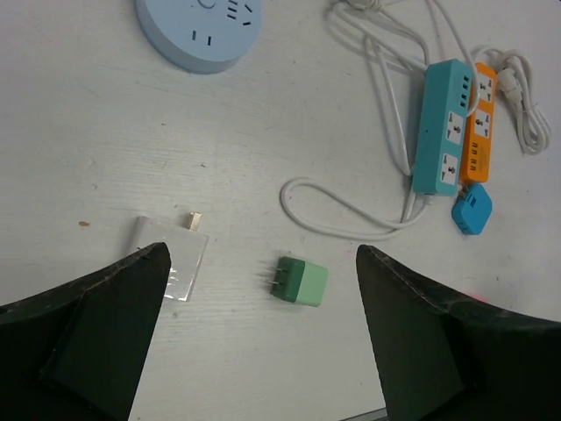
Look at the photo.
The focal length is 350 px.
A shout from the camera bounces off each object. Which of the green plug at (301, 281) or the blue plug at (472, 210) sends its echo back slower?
the blue plug
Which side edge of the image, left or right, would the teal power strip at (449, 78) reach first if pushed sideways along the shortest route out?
right
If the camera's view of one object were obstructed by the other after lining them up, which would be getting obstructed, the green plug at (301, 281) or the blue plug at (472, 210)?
the blue plug
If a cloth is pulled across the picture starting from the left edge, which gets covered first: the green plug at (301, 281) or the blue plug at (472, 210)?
the green plug
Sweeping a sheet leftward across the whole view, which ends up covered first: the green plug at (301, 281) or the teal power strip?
the teal power strip
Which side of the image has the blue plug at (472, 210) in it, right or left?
right
